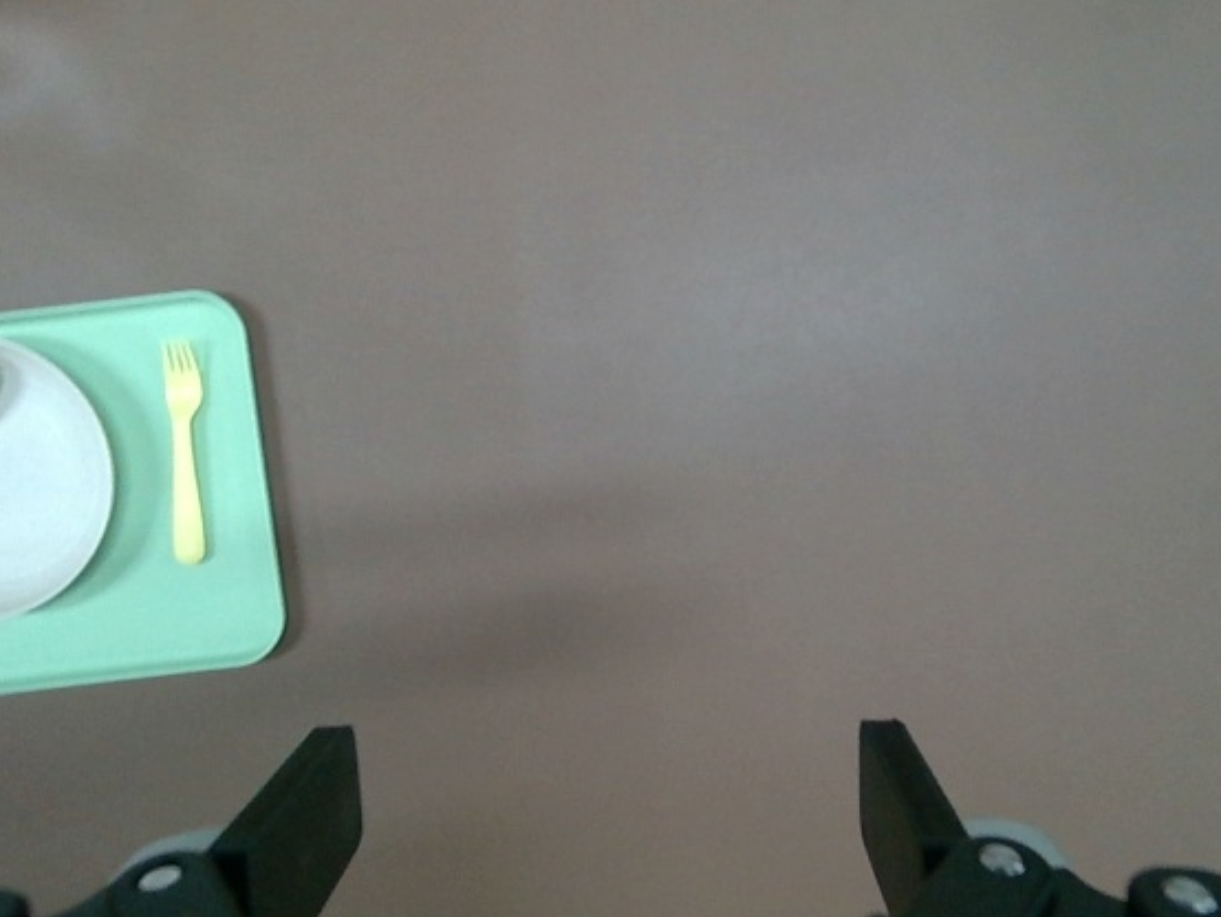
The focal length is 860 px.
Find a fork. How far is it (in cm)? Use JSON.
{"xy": [186, 448], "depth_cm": 59.9}
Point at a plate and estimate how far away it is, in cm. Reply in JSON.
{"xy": [23, 481], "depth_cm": 59.8}
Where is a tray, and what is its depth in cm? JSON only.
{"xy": [232, 622], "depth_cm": 60.6}
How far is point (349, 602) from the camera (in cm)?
60.9
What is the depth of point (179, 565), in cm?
60.4
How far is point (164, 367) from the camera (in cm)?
59.8
